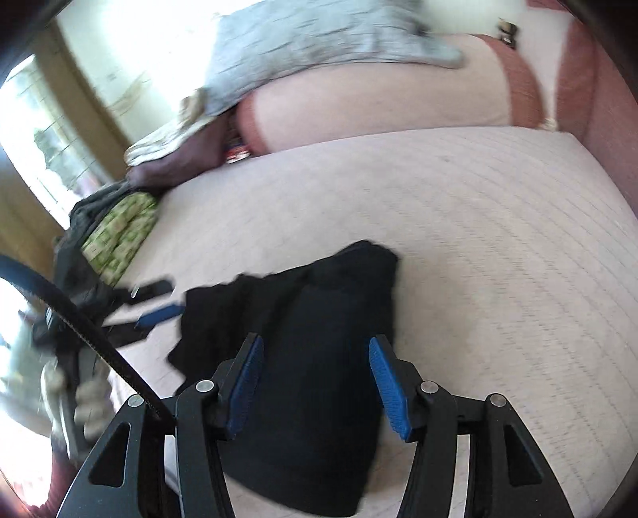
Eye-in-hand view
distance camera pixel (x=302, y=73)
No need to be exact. 44 cm
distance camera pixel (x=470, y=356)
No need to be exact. 17 cm
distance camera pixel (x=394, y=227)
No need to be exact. 28 cm
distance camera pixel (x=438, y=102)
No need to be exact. 37 cm
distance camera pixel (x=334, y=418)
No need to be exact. 14 cm
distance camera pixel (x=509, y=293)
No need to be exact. 18 cm
